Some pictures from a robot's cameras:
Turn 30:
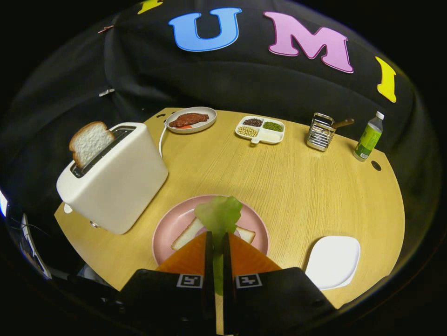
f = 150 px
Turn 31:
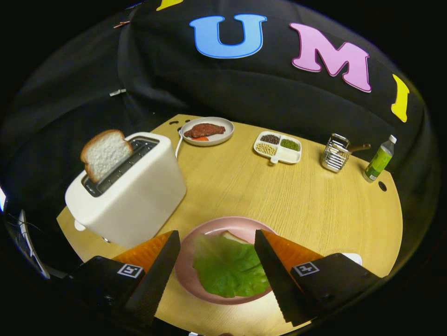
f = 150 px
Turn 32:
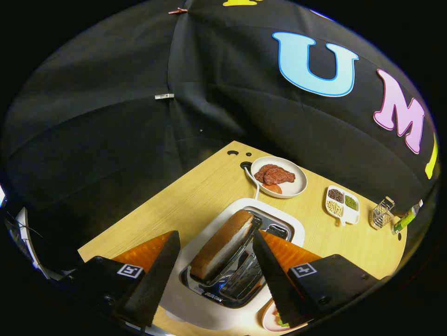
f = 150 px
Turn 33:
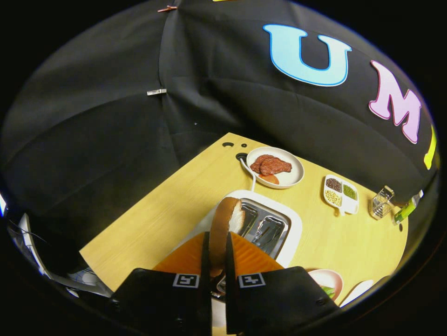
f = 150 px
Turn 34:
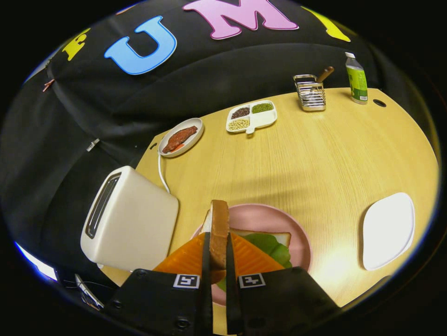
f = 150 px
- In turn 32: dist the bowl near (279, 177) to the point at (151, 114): 602 millimeters
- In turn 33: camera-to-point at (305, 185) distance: 443 millimeters
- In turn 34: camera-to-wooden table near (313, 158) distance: 268 millimeters
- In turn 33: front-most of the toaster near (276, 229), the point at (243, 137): The toaster near (276, 229)
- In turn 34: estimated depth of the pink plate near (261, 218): 224 millimeters
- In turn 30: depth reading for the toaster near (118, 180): 209 millimeters
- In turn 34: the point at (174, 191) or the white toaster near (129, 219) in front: The white toaster near (129, 219)
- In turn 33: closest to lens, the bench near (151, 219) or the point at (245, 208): The point at (245, 208)
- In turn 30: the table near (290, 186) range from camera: 331 millimeters
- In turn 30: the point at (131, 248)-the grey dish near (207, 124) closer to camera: The point at (131, 248)
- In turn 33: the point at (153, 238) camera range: 293 millimeters
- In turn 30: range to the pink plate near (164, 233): 238 millimeters
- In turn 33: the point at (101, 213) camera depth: 520 millimeters
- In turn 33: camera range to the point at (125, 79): 418 millimeters
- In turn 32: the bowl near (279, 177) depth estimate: 471 millimeters
